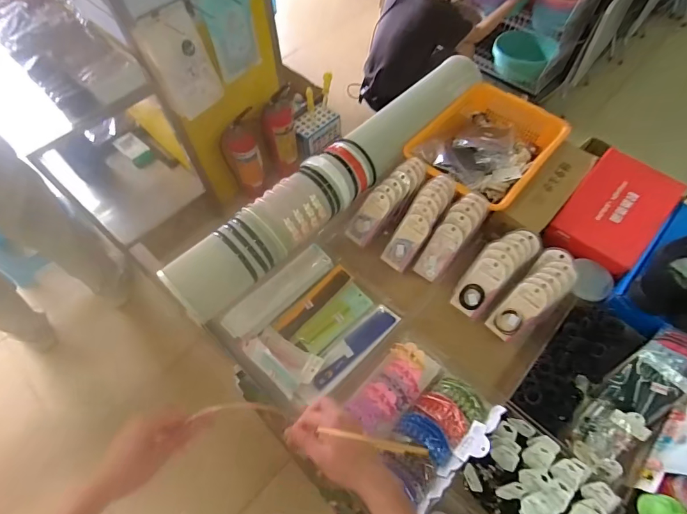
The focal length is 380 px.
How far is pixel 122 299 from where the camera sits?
1.643 m

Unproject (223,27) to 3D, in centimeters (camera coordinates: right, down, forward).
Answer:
(-42.6, -81.7, 131.9)

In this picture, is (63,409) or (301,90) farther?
(301,90)

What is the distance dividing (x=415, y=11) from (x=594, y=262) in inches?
60.83

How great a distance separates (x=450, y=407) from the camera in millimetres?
703

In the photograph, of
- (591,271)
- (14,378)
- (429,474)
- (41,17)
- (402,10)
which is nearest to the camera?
(429,474)

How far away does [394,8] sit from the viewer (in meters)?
1.781

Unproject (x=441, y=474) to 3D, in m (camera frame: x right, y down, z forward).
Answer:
(0.171, 0.378, 0.660)

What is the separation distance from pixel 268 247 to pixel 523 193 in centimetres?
58.8

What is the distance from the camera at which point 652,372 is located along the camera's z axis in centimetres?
71.1

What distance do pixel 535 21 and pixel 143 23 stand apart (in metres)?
1.941

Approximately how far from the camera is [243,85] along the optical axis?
1.514 meters

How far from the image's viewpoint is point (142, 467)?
444mm

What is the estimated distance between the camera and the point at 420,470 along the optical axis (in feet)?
2.158

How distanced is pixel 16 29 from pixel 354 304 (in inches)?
61.77

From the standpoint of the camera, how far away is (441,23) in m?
1.851

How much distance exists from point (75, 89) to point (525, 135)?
135.5 centimetres

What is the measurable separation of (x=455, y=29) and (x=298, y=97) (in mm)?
936

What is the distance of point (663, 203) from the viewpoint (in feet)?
2.733

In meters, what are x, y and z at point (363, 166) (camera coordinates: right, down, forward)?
(0.049, -0.218, 0.898)

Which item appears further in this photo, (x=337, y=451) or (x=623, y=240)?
(x=623, y=240)

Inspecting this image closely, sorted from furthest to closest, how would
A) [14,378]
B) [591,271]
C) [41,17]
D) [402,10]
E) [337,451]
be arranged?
[402,10]
[14,378]
[41,17]
[591,271]
[337,451]
